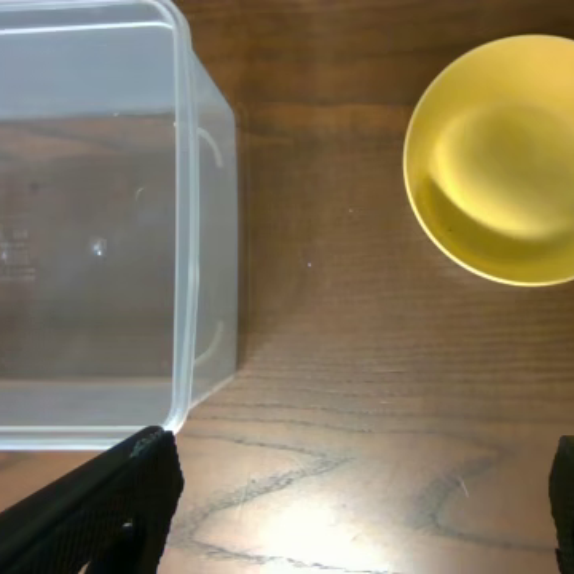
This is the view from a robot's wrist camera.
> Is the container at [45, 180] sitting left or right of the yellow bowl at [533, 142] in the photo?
Left.
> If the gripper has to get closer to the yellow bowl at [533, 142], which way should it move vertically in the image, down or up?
Up.
